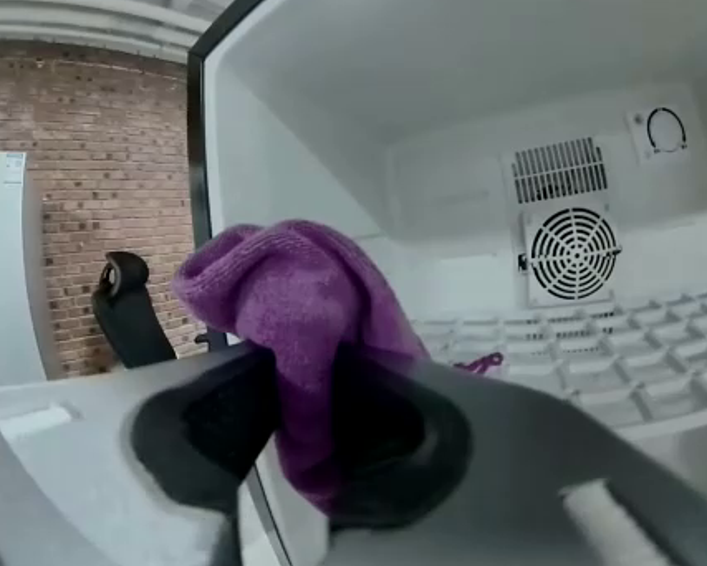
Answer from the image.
Query: What's the distance between the spot at [229, 159] and the cloth at [298, 310]? Use a full sentence.
Result: A straight line from the spot at [229, 159] to the cloth at [298, 310] would be 8.0 cm long.
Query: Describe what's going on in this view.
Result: A gripper with black fingertips is holding a purple knitted fabric item in front of an open white appliance-like compartment with vents on its back wall and a grid-like floor. Off to the left there's a black chair in front of a brick wall.
Query: The spot at [297, 35] is how far from the camera? Use a full sentence.
Result: The camera sees the spot at [297, 35] at a depth of 7.3 cm.
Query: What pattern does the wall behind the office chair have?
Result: It has a brick pattern with rows of reddish-brown bricks and lighter mortar lines.
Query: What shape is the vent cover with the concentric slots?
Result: Round, on a rectangular plate
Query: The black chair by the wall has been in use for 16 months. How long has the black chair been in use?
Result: The black chair has been in use for 16 months.
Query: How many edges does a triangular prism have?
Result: Nine edges
Query: How far into the scene is the cloth at [298, 310], counting from the camera? Use a full sentence.
Result: Seen from the camera, the cloth at [298, 310] lies at a depth of 8.9 cm.
